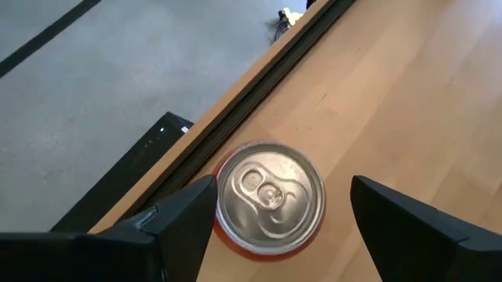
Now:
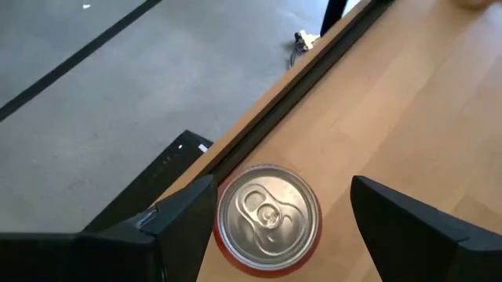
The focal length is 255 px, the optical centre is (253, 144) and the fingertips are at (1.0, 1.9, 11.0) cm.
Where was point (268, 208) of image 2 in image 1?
[269, 187]
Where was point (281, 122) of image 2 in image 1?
[265, 99]
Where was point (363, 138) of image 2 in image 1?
[352, 112]
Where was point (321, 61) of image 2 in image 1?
[304, 37]
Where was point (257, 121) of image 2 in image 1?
[239, 100]
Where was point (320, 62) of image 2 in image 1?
[303, 38]
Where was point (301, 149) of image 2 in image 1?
[288, 125]
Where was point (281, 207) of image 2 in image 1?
[283, 185]
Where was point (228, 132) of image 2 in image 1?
[208, 113]
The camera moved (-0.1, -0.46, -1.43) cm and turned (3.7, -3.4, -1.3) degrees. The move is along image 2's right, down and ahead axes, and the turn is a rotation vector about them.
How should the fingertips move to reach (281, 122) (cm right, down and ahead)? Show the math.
In image 1: (265, 99)
Lens distortion: small
Corrected for the turn = (265, 99) rotated by (-3.7, 3.4, 1.3) degrees = (281, 116)
Parallax in y = 116 − 122 = -6 px, too small to triangulate
Depth ≈ 27.8 cm
Right of the camera = (x − centre x) × depth ÷ focal length = (281 − 253) × 27.8 ÷ 255 = 3.1 cm
Down from the camera = (y − centre y) × depth ÷ focal length = (122 − 144) × 27.8 ÷ 255 = -2.4 cm
From the fingertips = (right, down, depth) − fingertips = (3.1, -2.4, 27.8) − (1.0, 1.9, 11.0) = (2.1, -4.3, 16.8) cm
If I closed now, would that point be between the fingertips? no
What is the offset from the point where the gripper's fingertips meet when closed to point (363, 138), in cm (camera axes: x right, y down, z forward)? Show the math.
In image 1: (352, 112)
Lens distortion: small
Corrected for the turn = (352, 112) rotated by (-3.7, 3.4, 1.3) degrees = (370, 130)
Parallax in y = 130 − 138 = -8 px, too small to triangulate
Depth ≈ 27.0 cm
Right of the camera ≈ 11.8 cm
Down from the camera ≈ -0.6 cm
From the fingertips = (right, down, depth) − fingertips = (11.8, -0.6, 27.0) − (1.0, 1.9, 11.0) = (10.8, -2.5, 16.0) cm
If I closed now, would that point be between the fingertips? no
